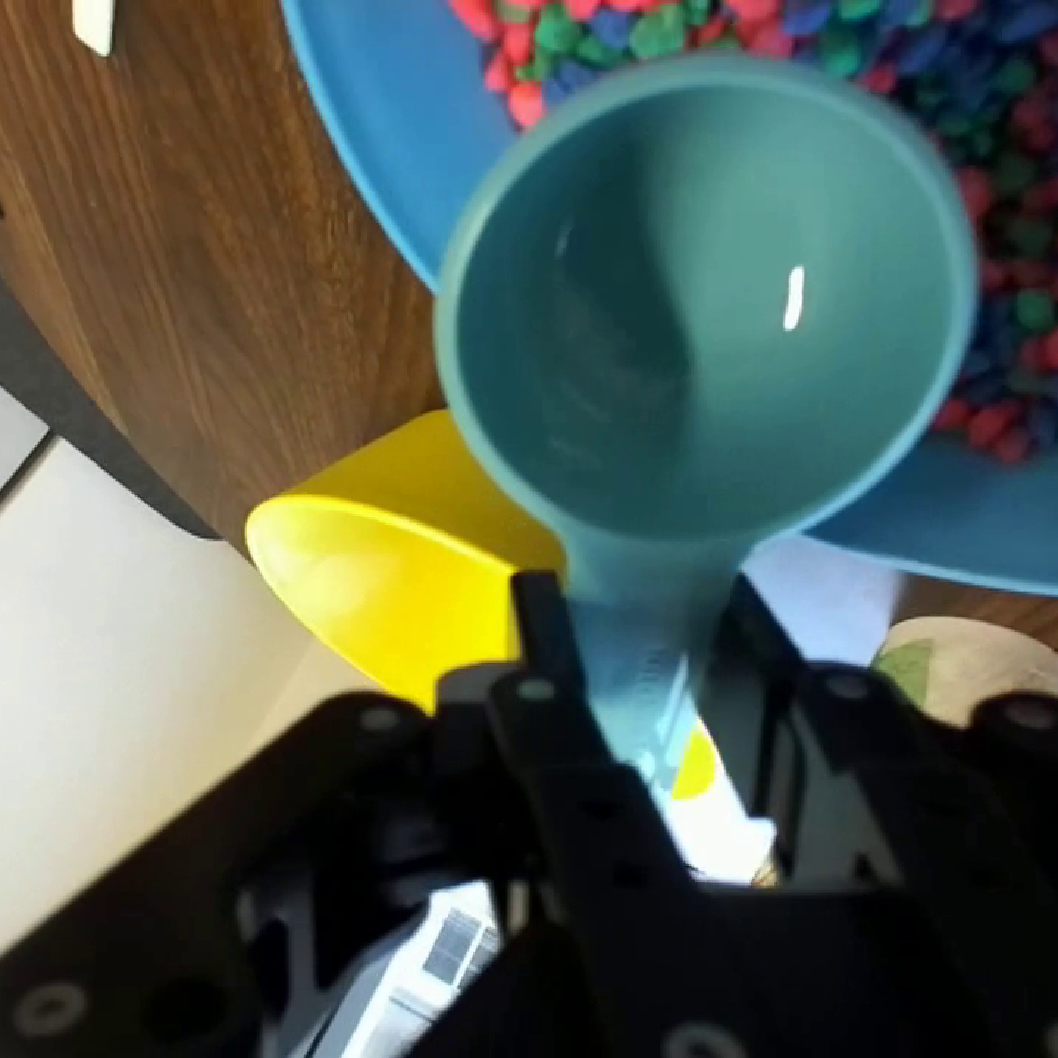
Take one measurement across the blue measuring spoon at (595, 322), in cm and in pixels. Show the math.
Physical size ≈ 5.9 cm
Edge pixels: (459, 224), (848, 504)
Size in pixels = √((848 - 459)² + (504 - 224)²) = 479 px
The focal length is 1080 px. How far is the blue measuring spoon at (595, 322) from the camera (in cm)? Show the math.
Depth = focal length · physical size / size in pixels = 1080 · 5.9 / 479 = 13.3 cm
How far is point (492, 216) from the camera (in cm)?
12.8
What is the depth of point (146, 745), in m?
1.951
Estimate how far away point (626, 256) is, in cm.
14.4
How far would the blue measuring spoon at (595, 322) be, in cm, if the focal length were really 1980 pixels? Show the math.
Depth = focal length · physical size / size in pixels = 1980 · 5.9 / 479 = 24.4 cm
